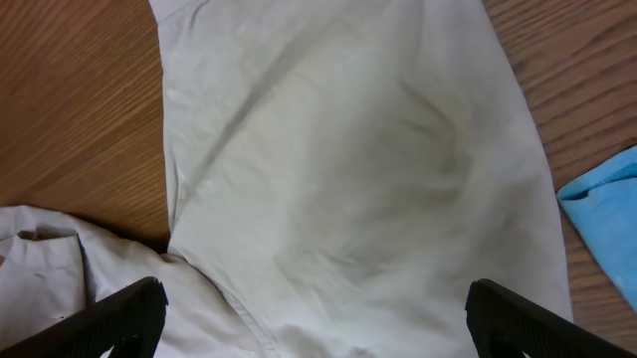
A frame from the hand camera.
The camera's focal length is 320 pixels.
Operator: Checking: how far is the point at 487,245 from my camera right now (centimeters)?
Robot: That's 21.8 cm.
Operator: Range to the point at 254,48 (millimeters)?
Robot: Close to 232 mm.
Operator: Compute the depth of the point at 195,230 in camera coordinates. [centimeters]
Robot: It's roughly 28.2 cm from the lens.
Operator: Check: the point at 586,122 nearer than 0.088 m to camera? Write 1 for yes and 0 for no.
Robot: 0
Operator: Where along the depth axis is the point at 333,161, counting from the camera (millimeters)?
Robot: About 234 mm from the camera.
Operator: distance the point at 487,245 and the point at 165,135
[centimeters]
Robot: It comes to 26.0 cm.
